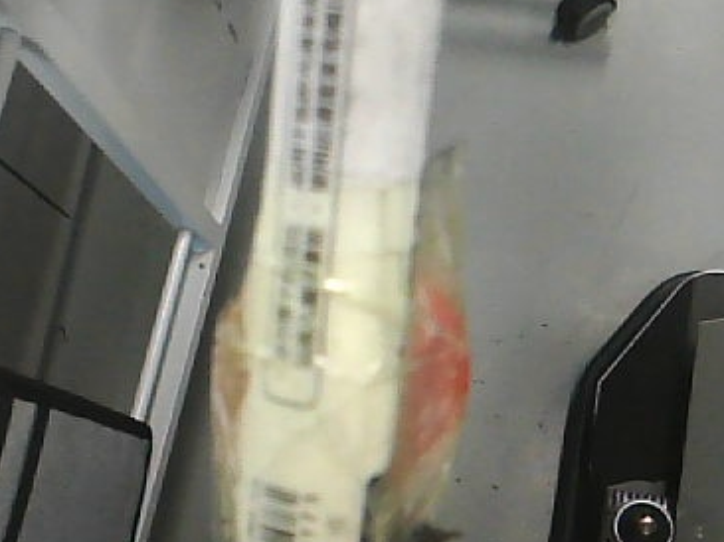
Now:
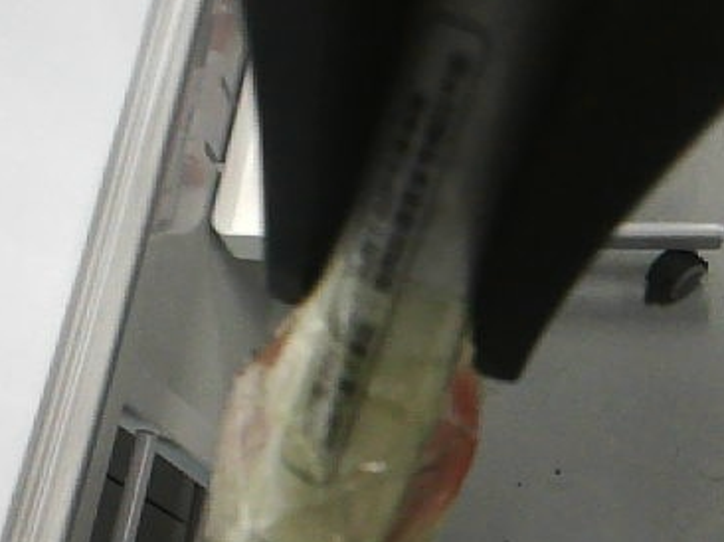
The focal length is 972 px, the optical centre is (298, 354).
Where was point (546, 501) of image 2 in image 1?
hidden
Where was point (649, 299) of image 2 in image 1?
[555, 36]
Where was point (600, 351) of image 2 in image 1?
[499, 83]
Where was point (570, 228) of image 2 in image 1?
moved
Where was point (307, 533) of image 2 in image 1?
moved
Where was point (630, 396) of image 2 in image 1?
[520, 131]
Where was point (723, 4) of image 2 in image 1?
moved
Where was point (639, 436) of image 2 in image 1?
[523, 170]
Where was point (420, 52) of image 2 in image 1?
moved
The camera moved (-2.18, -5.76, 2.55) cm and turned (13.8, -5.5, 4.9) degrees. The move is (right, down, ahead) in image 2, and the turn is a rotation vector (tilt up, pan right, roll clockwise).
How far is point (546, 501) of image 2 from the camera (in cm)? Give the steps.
In image 1: hidden, so can't triangulate
Depth by eye ≈ 109.1 cm
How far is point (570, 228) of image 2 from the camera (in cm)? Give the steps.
In image 1: it moved, so can't triangulate
Depth by eye ≈ 7.9 cm
